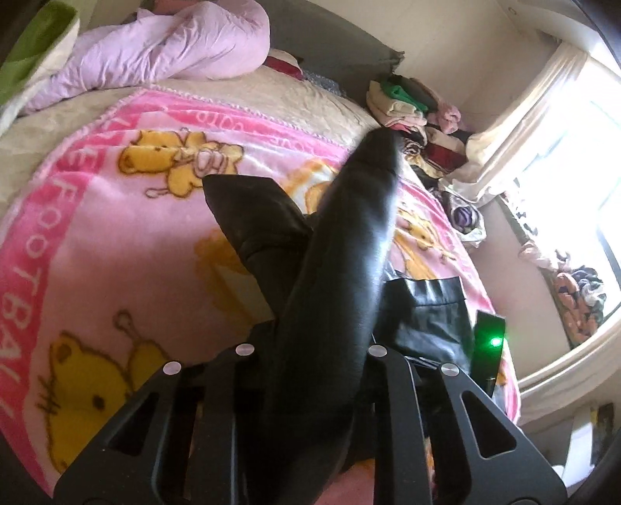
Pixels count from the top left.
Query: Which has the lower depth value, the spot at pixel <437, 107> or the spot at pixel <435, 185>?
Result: The spot at pixel <437, 107> sits closer.
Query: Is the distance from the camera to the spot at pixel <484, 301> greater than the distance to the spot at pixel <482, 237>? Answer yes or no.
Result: No
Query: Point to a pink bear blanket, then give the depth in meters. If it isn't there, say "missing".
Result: <117, 241>, 0.189 m
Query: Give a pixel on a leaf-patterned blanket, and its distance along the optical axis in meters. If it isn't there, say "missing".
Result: missing
